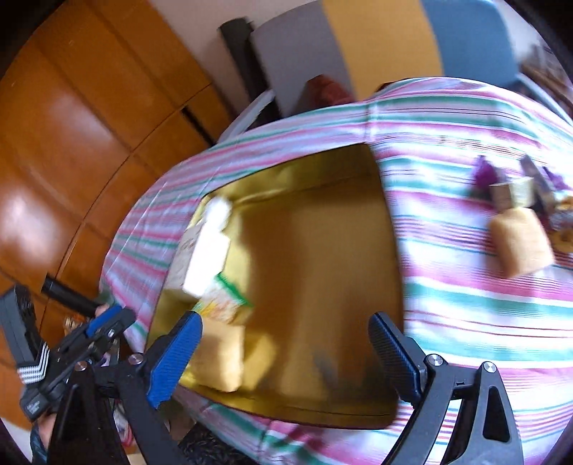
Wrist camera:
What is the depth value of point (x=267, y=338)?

Around 21.2 centimetres.

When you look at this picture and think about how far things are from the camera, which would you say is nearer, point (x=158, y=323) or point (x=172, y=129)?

Point (x=158, y=323).

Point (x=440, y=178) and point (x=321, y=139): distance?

Around 22.4 centimetres.

